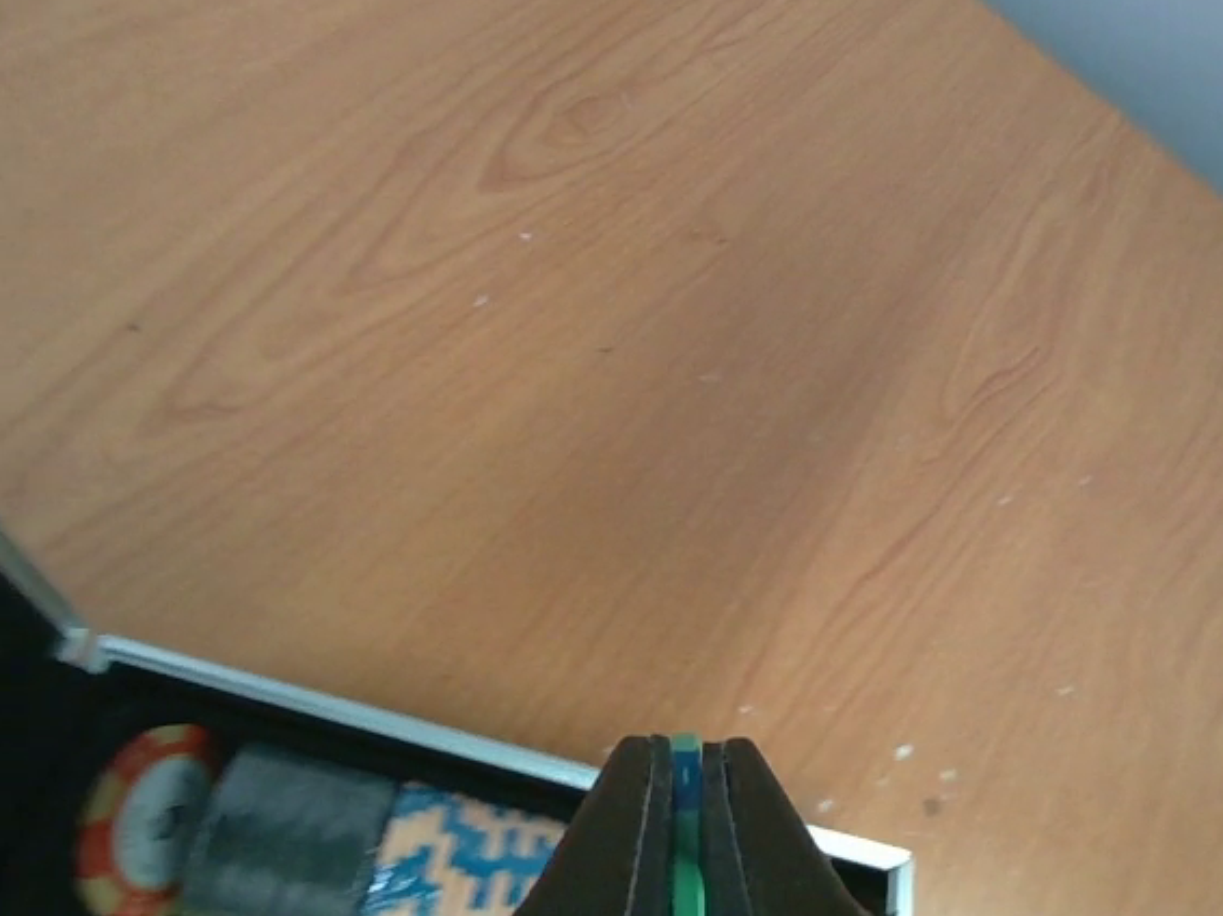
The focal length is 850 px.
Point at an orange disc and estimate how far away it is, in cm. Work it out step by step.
Pixel: (150, 798)
Edges: (88, 802), (190, 836)
Size in pixels = sqrt((190 - 88)**2 + (836 - 802)**2) = 108 px
Actual size ~ 2.0 cm
Depth = focal length * actual size / size in pixels = 850 * 2.0 / 108 = 15.7 cm
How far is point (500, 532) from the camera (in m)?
0.26
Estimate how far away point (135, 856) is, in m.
0.17
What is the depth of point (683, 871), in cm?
7.8
